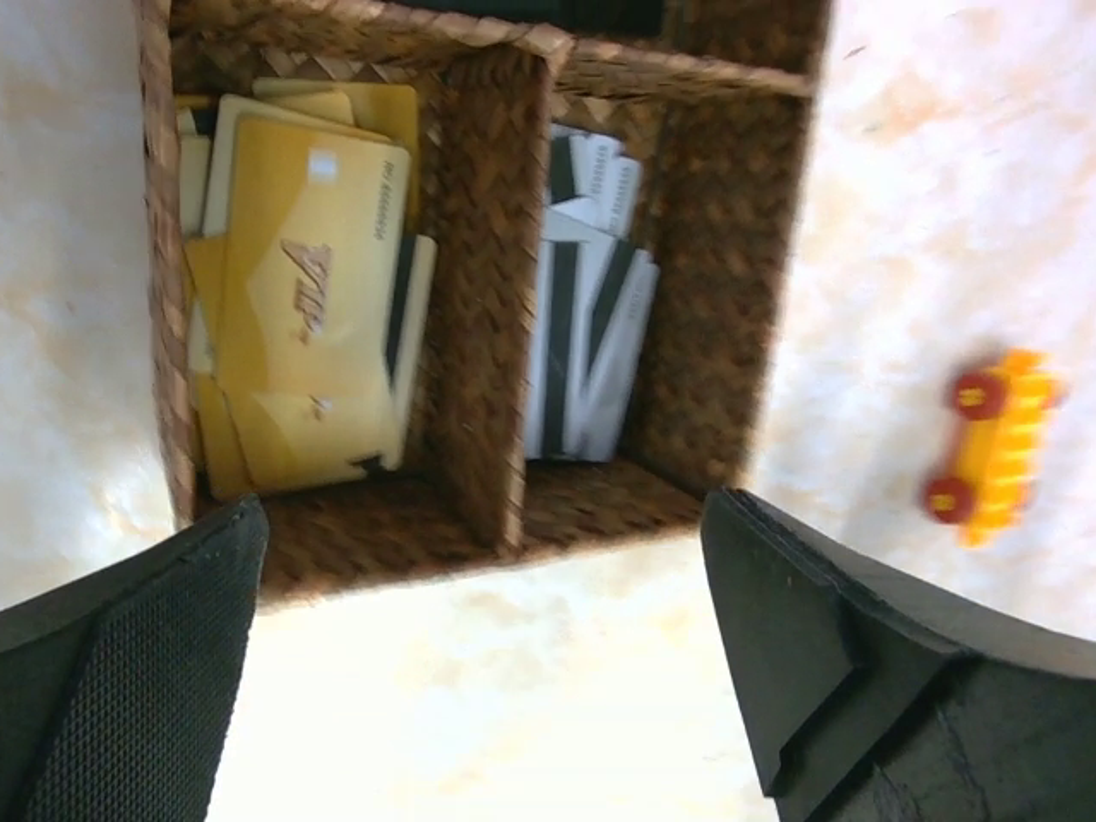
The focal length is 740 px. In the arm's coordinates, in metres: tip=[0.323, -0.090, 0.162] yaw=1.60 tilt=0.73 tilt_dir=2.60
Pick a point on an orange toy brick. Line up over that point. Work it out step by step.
Orange toy brick: pixel (1004, 394)
Where the gripper would land: (341, 381)
Gap right in the image ≈ 0.363 m
Gap up in the image ≈ -0.042 m
Image right, in the arm's axes = (cos(yaw), sin(yaw)) = (cos(1.60), sin(1.60)) = (-0.029, 1.000)
Image up, in the arm's axes = (-sin(yaw), cos(yaw)) = (-1.000, -0.029)
Move = gap right × image right + gap up × image up = 0.363 × (-0.029, 1.000) + (-0.042) × (-1.000, -0.029) = (0.031, 0.364) m
Target = tip + move = (0.323, -0.090) + (0.031, 0.364) = (0.354, 0.274) m
Length of the move = √(0.031² + 0.364²) = 0.365 m
Already lined up (within 0.02 m)? 0.365 ≥ 0.02, so no
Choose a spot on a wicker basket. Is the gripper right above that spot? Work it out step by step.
Wicker basket: pixel (470, 483)
Where the gripper would land: (341, 381)
Gap right in the image ≈ 0.035 m
Gap up in the image ≈ -0.033 m
Image right, in the arm's axes = (cos(yaw), sin(yaw)) = (cos(1.60), sin(1.60)) = (-0.029, 1.000)
Image up, in the arm's axes = (-sin(yaw), cos(yaw)) = (-1.000, -0.029)
Move = gap right × image right + gap up × image up = 0.035 × (-0.029, 1.000) + (-0.033) × (-1.000, -0.029) = (0.032, 0.036) m
Target = tip + move = (0.323, -0.090) + (0.032, 0.036) = (0.355, -0.054) m
Length of the move = √(0.032² + 0.036²) = 0.048 m
Lined up (within 0.02 m)? 0.048 ≥ 0.02, so no
